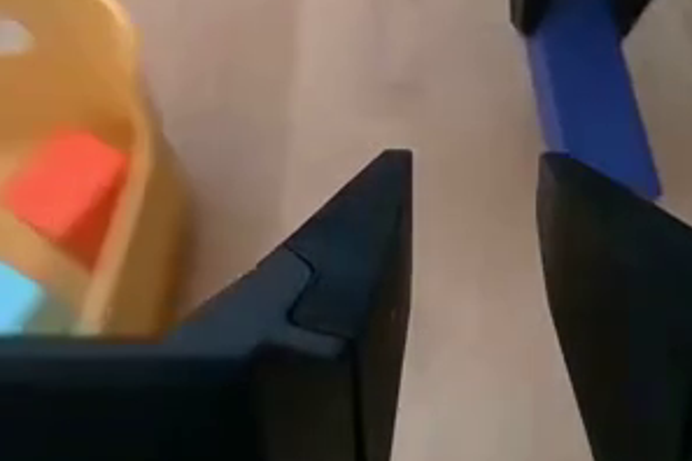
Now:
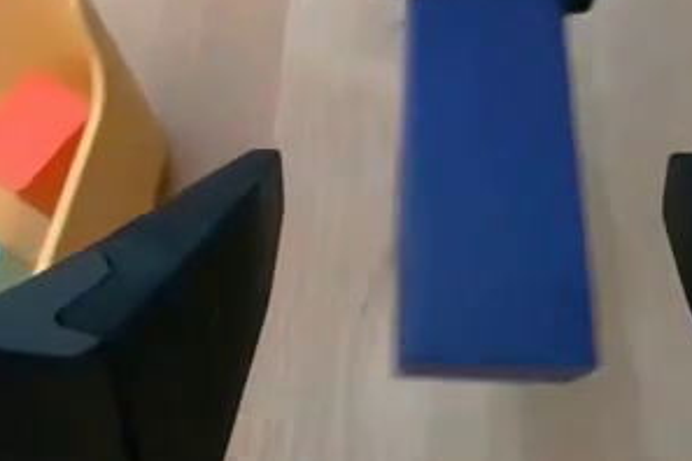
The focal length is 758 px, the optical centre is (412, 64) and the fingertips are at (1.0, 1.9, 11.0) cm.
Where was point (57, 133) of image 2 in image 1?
[96, 185]
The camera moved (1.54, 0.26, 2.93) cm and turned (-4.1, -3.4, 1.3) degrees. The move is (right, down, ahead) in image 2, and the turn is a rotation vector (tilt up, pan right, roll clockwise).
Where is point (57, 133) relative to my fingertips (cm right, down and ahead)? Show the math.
In image 1: (96, 185)
Lens distortion: small
Corrected for the turn = (96, 185) rotated by (4.1, 3.4, -1.3) degrees = (152, 134)
Disparity in x = 152 - 57 = 95 px
Pixels from centre = 152 - 412 = -260 px
Depth = (focal length * move right - pixels from centre * move ahead) / disparity = (758 * 1.54 - (-260) * 2.93) / 95 = (1167.32 - (-761.8)) / 95 = 1929.12 / 95 = 20.3 cm
Right of the camera = (x - centre x) * depth / focal length = (57 - 412) * 20.3 / 758 = -9.5 cm
Down from the camera = (y - centre y) * depth / focal length = (133 - 64) * 20.3 / 758 = 1.8 cm
Offset = (right, down, depth) - fingertips = (-9.5, 1.8, 20.3) - (1.0, 1.9, 11.0) = (-10.5, -0.1, 9.3) cm
Would the fingertips close on that exact spot? no
